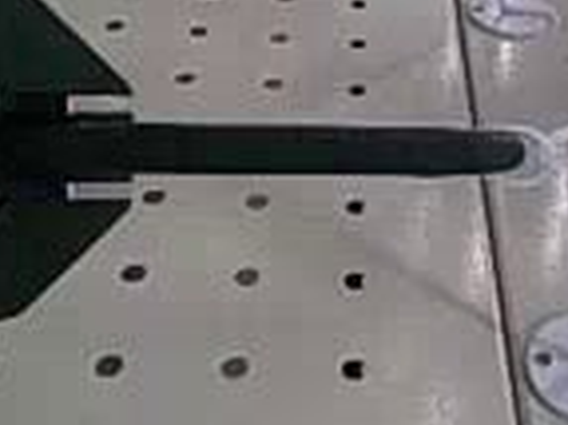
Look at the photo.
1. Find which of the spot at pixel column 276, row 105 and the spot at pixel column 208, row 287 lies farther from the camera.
The spot at pixel column 276, row 105.
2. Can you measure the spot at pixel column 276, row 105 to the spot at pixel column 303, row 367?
4.1 in.
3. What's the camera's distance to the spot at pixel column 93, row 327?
9.0 in.
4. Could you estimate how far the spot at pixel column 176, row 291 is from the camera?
9.3 in.
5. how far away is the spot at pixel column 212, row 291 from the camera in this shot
9.3 in.
